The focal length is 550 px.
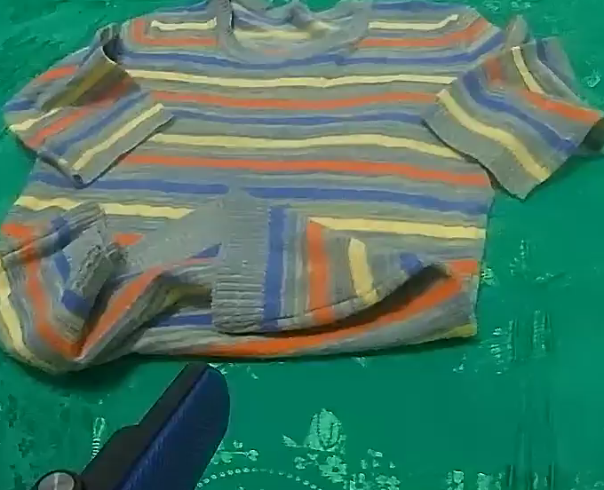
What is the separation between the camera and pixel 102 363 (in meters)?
0.309

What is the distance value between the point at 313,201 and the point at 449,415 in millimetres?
167

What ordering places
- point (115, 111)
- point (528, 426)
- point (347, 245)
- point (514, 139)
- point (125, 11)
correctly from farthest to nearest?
point (125, 11), point (115, 111), point (514, 139), point (347, 245), point (528, 426)

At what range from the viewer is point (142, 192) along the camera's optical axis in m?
0.395

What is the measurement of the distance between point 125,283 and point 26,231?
144mm

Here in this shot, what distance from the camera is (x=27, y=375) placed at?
1.025ft

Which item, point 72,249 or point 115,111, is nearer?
point 72,249

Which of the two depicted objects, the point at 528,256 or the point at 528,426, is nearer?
the point at 528,426

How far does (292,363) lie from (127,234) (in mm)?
155

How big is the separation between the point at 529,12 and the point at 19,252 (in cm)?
50.0

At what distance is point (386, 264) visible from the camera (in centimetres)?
29.0

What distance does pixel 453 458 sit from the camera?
0.821 feet

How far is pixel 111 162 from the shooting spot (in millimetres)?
420

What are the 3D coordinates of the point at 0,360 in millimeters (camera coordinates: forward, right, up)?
(320, -207, -77)

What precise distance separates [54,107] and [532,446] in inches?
18.47

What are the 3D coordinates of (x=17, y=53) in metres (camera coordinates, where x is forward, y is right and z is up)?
(0.548, -0.348, 0.206)

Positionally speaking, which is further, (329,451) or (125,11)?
(125,11)

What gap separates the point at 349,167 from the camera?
1.241 feet

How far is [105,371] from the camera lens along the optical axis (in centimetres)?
30.6

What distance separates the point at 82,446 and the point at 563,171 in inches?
14.26

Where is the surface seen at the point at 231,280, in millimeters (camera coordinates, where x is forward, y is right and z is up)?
(304, -40, -20)

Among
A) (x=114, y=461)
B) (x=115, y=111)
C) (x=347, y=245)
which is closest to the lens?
(x=114, y=461)

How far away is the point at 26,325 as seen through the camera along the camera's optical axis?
0.306 metres
